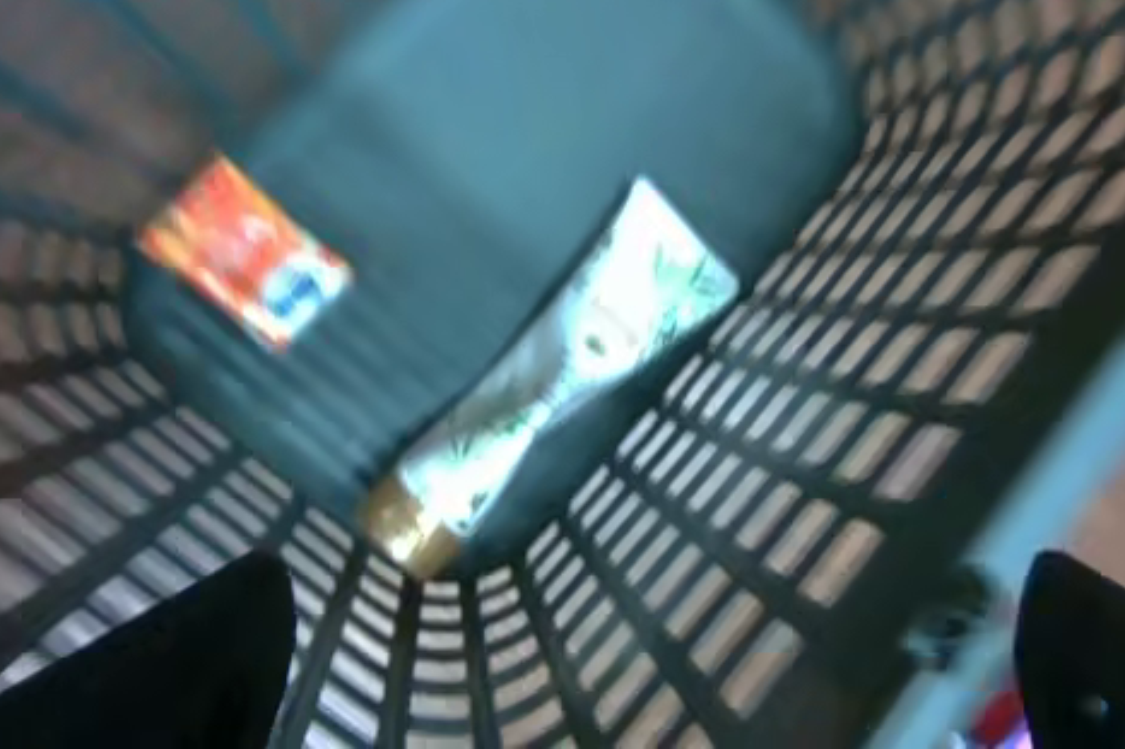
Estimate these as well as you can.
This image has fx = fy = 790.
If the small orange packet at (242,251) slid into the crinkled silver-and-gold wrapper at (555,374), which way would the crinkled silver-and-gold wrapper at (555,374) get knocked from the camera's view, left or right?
Right
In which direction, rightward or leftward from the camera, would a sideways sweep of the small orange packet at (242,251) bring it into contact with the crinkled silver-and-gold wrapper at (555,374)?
Rightward
